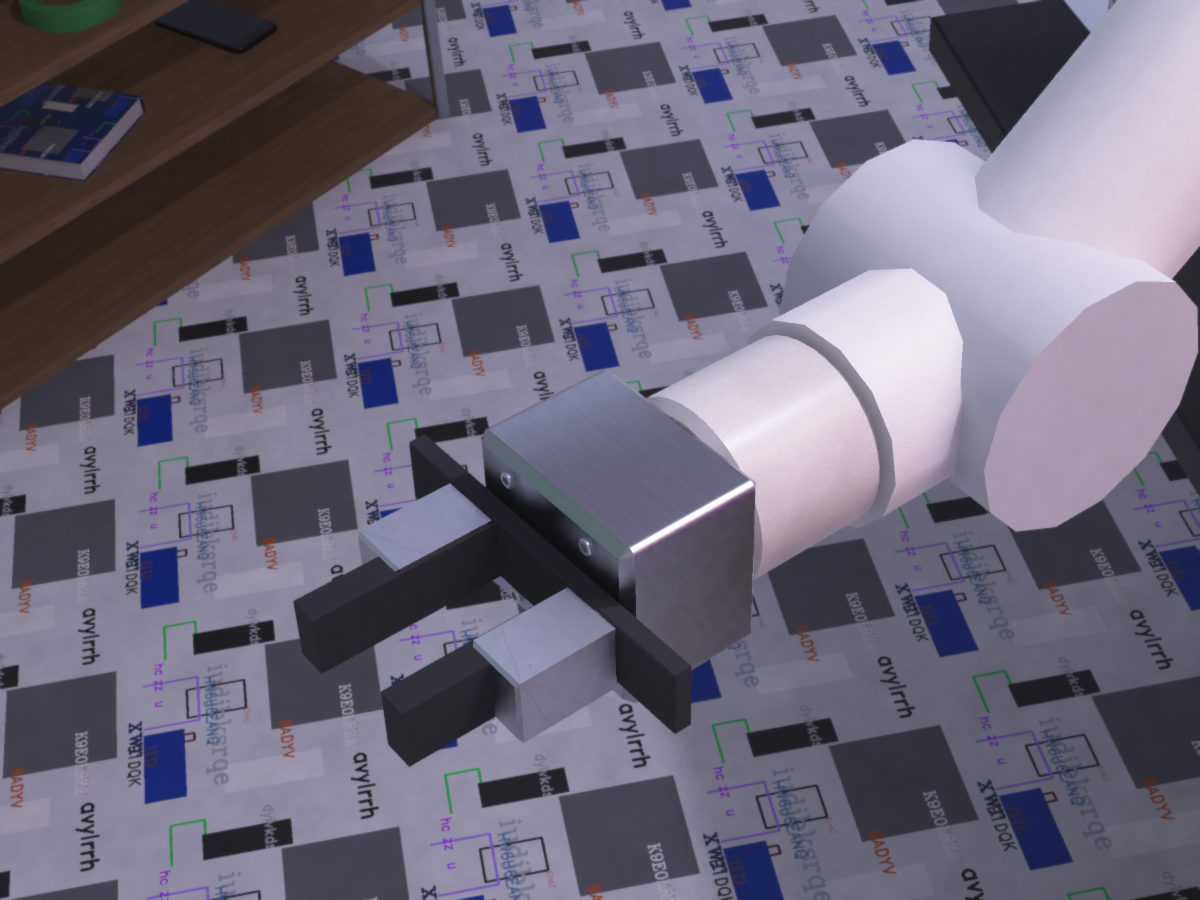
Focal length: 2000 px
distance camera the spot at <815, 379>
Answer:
54.8 centimetres
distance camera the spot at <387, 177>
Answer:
242.1 centimetres
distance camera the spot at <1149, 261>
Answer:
57.8 centimetres
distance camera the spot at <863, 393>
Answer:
55.1 centimetres
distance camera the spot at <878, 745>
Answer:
172.8 centimetres
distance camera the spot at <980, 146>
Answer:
239.3 centimetres
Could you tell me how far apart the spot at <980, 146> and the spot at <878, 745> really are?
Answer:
93.4 centimetres
